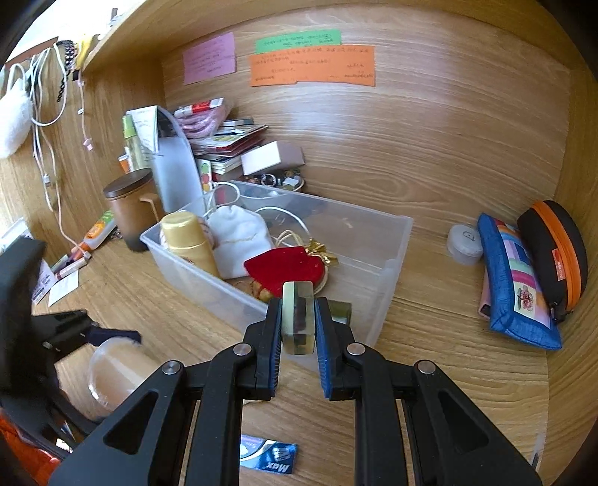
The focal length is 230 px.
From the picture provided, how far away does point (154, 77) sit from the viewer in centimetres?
34.9

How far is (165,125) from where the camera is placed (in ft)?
0.91

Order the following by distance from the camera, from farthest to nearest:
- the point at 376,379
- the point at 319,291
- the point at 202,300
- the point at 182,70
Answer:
1. the point at 182,70
2. the point at 319,291
3. the point at 202,300
4. the point at 376,379

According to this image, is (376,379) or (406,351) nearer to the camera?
(376,379)

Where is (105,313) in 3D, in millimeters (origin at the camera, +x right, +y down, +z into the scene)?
(-252, 87, 217)

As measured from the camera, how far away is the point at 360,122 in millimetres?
290

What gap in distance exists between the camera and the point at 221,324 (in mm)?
219

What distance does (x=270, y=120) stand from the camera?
35.2 centimetres

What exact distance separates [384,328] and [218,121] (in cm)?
36.9

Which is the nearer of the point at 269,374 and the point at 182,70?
the point at 269,374

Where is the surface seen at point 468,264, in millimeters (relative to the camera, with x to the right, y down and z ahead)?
(247, 23, 263)

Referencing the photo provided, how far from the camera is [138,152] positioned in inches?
13.01

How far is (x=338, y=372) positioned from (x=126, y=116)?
0.48 metres

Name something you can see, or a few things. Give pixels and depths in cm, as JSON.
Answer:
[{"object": "small translucent greenish block", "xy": [298, 318], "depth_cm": 10.8}, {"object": "gold-capped bottle", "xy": [189, 239], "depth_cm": 18.3}]

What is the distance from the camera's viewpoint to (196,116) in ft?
1.03

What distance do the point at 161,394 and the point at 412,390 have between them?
82 millimetres

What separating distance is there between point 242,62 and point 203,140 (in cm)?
16.6

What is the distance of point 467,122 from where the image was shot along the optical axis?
0.21m
